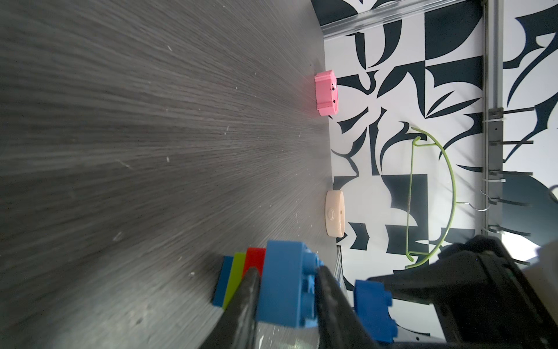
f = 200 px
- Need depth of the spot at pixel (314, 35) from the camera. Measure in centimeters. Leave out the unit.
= 53.0
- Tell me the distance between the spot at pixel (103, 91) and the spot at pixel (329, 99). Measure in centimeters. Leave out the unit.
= 46.6
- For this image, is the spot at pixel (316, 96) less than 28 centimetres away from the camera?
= No.
